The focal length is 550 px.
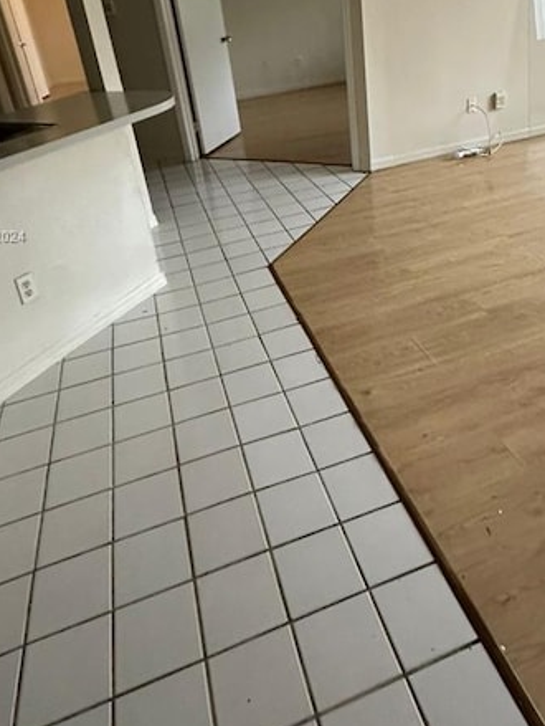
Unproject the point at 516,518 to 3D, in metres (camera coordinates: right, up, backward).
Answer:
(0.63, -0.37, -1.47)

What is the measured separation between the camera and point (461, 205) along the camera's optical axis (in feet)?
9.98

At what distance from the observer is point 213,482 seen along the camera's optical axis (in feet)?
5.66

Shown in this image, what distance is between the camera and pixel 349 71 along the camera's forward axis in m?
3.39

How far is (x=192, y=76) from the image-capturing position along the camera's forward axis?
162 inches

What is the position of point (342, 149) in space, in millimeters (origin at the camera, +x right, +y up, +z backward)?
(575, 1779, -4259)

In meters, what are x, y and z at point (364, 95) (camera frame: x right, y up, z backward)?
(0.61, 1.82, -3.39)

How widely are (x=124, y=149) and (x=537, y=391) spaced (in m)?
1.96

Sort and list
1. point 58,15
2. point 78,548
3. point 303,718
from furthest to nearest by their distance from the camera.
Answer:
point 58,15 → point 78,548 → point 303,718

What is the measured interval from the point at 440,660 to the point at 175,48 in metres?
4.14

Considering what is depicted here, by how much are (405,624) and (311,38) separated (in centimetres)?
700

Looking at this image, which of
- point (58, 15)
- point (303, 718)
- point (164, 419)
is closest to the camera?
point (303, 718)

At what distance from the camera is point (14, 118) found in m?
2.30

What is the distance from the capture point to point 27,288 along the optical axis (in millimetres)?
2170

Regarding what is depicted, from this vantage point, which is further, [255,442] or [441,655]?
[255,442]

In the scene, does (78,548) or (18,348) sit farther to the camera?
(18,348)

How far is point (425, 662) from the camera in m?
1.26

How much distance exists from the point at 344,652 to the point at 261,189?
3017 mm

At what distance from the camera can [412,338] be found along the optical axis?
6.99 feet

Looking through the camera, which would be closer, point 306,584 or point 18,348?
point 306,584

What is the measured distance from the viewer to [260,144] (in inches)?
183

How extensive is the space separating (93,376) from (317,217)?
63.4 inches

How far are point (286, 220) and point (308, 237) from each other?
0.29m
